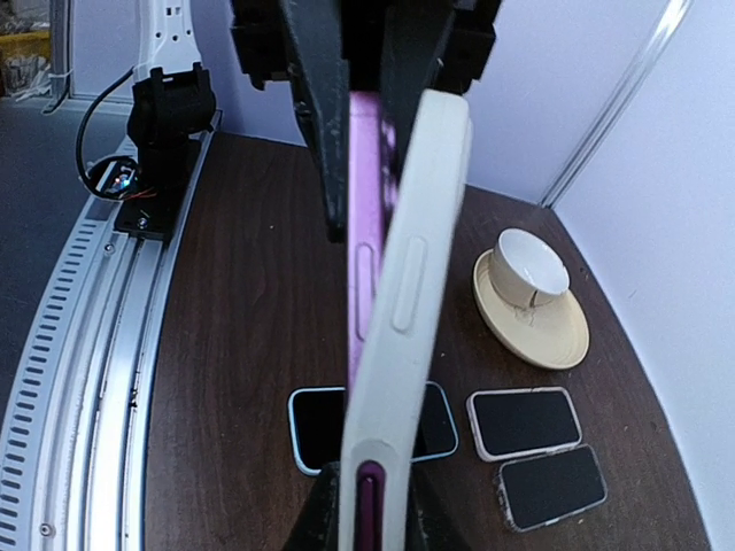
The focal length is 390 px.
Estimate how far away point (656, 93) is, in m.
0.573
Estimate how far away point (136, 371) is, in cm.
27.9
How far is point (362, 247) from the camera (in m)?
0.073
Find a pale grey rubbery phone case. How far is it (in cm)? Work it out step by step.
Location: (381, 421)
Opposite edges: (372, 318), (435, 328)
Size in pixels = sqrt((435 - 372)**2 + (328 - 318)**2) = 64 px
Real size ~ 1.1 cm
Depth = focal length * real size / size in pixels = 390 * 1.1 / 64 = 6.7 cm
